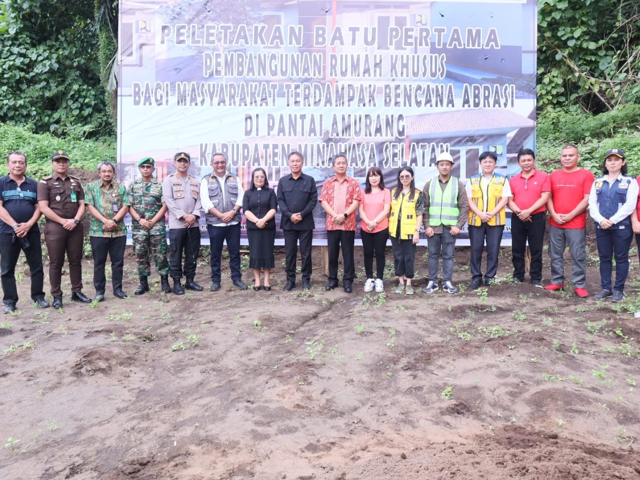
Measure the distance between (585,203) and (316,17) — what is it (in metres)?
3.92

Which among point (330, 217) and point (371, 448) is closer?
point (371, 448)

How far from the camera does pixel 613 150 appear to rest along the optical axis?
5.39 metres

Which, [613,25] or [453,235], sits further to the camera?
[613,25]

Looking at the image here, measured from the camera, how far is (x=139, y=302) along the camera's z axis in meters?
5.68

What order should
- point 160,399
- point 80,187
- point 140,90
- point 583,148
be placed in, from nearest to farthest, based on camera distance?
point 160,399 → point 80,187 → point 140,90 → point 583,148

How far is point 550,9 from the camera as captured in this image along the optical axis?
9924 mm

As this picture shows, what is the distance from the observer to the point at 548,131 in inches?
380

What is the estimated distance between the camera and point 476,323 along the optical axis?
4.72 meters

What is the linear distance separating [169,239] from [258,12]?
123 inches

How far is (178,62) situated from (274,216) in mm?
2449

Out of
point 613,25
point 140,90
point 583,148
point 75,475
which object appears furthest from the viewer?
point 613,25

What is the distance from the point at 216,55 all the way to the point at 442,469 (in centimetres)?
590

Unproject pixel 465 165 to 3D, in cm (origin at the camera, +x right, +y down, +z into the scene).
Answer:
(187, -96, 680)

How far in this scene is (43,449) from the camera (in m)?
2.70

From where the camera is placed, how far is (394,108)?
679cm

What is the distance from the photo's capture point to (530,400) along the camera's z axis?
312 cm

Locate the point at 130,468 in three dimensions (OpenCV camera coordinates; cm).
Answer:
(-89, 107, 246)

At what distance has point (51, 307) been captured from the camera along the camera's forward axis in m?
5.52

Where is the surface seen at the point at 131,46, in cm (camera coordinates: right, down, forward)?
(-241, -247, 675)

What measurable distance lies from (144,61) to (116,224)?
233 centimetres

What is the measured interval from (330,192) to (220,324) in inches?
86.3

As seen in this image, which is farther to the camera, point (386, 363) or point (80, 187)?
point (80, 187)
